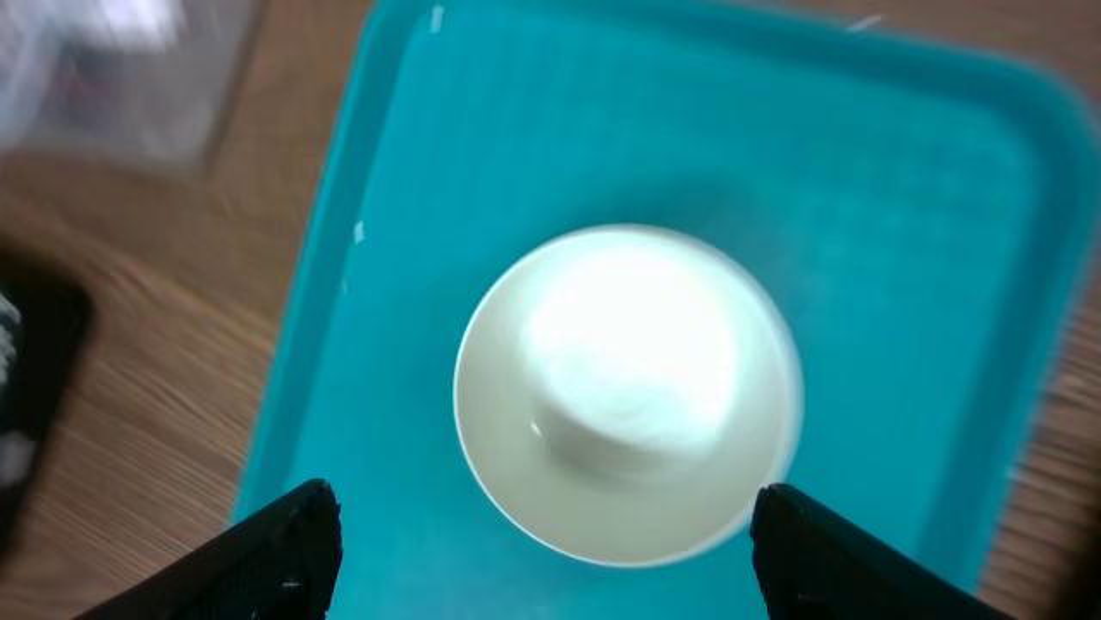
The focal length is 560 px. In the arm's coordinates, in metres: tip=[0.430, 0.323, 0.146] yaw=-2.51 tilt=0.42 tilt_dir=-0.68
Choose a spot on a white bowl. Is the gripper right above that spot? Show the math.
White bowl: at (628, 386)
Going straight down, the gripper lands at: (586, 381)
Gap right in the image ≈ 0.019 m
Gap up in the image ≈ -0.001 m
Image right, in the arm's axes = (cos(yaw), sin(yaw)) = (cos(-2.51), sin(-2.51)) = (-0.807, -0.590)
Image up, in the arm's axes = (-sin(yaw), cos(yaw)) = (0.590, -0.807)
Move = gap right * image right + gap up * image up = 0.019 * (-0.807, -0.590) + (-0.001) * (0.590, -0.807) = (-0.016, -0.010) m
Target = tip + move = (0.430, 0.323) + (-0.016, -0.010) = (0.414, 0.313) m
Length of the move = sqrt((-0.016)^2 + (-0.010)^2) = 0.019 m
Lined up (within 0.02 m)? 0.019 < 0.02, so yes
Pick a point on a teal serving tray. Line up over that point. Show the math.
Teal serving tray: at (873, 161)
Going straight down, the gripper lands at: (586, 381)
Gap right in the image ≈ 0.118 m
Gap up in the image ≈ 0.093 m
Image right, in the arm's axes = (cos(yaw), sin(yaw)) = (cos(-2.51), sin(-2.51)) = (-0.807, -0.590)
Image up, in the arm's axes = (-sin(yaw), cos(yaw)) = (0.590, -0.807)
Move = gap right * image right + gap up * image up = 0.118 * (-0.807, -0.590) + 0.093 * (0.590, -0.807) = (-0.040, -0.145) m
Target = tip + move = (0.430, 0.323) + (-0.040, -0.145) = (0.390, 0.178) m
Length of the move = sqrt((-0.040)^2 + (-0.145)^2) = 0.150 m
Lined up to begin with (within 0.02 m)? 0.150 >= 0.02, so no
